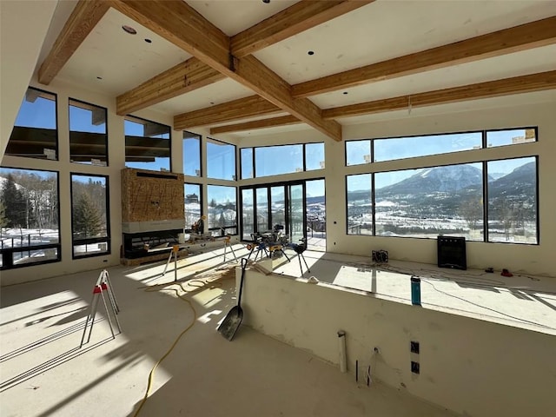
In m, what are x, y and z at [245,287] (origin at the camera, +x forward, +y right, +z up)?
(2.89, -0.39, -0.95)

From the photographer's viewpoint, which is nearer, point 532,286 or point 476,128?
point 532,286

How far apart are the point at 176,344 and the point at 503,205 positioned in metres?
6.51

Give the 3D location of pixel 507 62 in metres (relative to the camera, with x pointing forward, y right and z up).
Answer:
(3.60, 3.43, 2.18)

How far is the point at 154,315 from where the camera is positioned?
3.13 meters

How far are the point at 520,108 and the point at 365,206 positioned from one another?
12.0 feet

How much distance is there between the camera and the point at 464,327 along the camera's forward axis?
165cm

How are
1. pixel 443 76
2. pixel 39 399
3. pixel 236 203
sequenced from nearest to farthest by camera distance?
pixel 39 399
pixel 443 76
pixel 236 203

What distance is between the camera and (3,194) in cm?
452

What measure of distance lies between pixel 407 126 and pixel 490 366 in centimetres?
571

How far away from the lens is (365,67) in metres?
3.83

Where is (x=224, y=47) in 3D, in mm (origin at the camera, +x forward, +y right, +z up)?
(3199, -709, 2139)

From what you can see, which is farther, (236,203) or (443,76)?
(236,203)

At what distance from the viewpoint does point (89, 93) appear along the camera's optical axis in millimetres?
5453

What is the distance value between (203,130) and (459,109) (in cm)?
712

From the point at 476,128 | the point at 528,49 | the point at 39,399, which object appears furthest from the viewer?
the point at 476,128

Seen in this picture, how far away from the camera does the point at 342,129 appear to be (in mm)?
6953

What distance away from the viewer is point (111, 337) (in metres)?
2.63

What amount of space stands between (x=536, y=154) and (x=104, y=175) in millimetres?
9268

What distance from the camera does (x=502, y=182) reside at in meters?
5.08

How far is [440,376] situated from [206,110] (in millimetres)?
6607

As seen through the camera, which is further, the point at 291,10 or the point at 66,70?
the point at 66,70

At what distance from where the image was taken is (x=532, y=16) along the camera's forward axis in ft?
9.04
